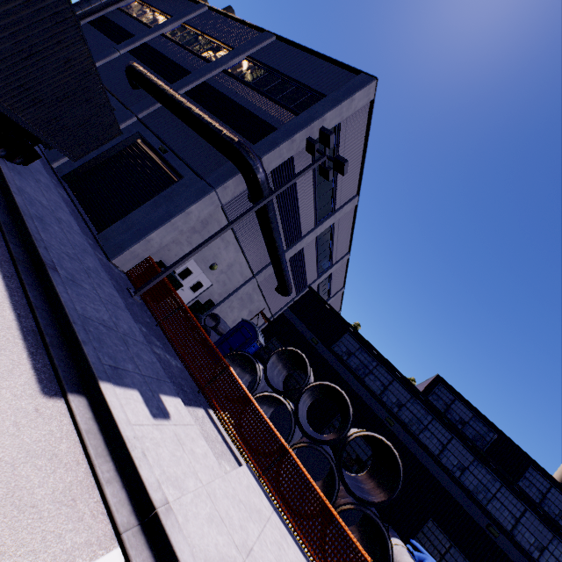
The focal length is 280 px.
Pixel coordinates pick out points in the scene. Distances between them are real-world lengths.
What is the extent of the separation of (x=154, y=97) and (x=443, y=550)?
26.1 metres

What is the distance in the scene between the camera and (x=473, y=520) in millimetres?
13328

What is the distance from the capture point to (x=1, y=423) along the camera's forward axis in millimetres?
2900

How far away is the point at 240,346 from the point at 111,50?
72.7 ft

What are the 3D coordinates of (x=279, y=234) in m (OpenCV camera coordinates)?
(-0.07, -2.51, 15.33)

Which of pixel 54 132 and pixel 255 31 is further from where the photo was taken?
pixel 255 31

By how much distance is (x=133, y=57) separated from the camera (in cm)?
1898

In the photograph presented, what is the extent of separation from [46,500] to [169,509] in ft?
4.95

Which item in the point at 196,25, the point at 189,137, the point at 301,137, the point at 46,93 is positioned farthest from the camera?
the point at 196,25

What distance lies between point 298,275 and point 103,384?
66.1 ft

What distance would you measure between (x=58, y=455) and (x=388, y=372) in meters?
16.7

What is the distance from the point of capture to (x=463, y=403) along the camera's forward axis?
1816 cm

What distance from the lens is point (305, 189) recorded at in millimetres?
16516

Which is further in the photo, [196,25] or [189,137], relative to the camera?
[196,25]

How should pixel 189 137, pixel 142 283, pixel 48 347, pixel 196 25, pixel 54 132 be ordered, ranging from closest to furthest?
pixel 48 347 → pixel 54 132 → pixel 142 283 → pixel 189 137 → pixel 196 25

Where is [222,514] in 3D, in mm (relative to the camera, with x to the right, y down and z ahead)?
(-999, 3990, 4809)

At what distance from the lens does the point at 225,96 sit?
15.4 m

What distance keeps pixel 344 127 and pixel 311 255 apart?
10.0 meters

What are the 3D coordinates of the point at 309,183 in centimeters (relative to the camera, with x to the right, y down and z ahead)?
(167, -568, 1645)

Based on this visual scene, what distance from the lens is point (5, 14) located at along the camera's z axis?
14.7 ft

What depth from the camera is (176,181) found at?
504 inches

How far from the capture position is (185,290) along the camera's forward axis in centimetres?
1563

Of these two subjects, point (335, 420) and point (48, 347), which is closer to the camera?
point (48, 347)
